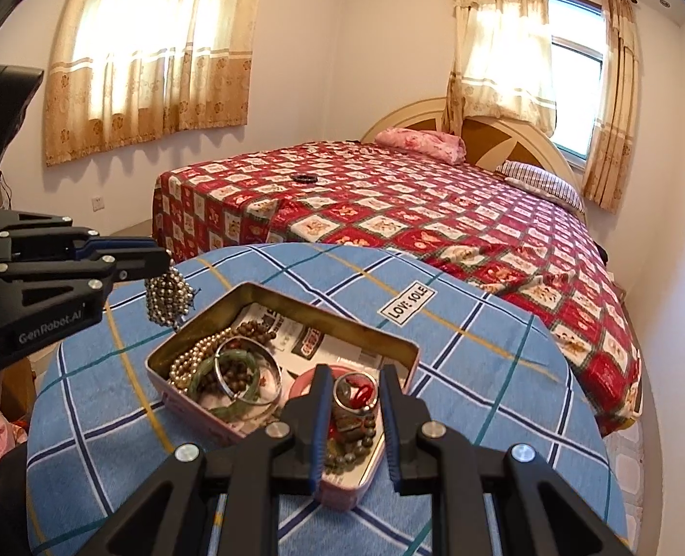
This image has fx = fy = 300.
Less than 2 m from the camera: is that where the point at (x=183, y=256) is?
yep
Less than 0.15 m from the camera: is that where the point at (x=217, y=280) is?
nope
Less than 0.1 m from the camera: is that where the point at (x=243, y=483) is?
yep
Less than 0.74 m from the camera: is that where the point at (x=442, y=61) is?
nope
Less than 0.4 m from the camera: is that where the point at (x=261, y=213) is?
nope
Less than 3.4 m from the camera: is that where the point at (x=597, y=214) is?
yep
